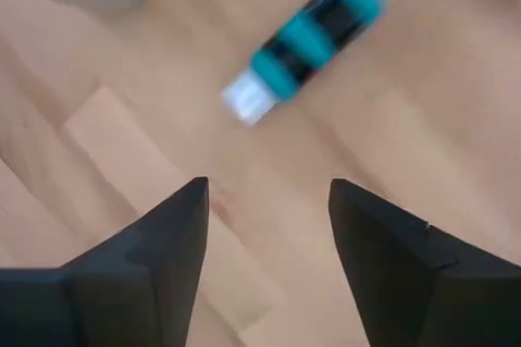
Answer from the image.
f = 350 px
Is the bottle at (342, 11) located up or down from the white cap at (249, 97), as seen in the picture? Up.
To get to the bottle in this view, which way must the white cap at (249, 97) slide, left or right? Right.
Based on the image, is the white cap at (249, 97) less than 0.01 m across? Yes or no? No.
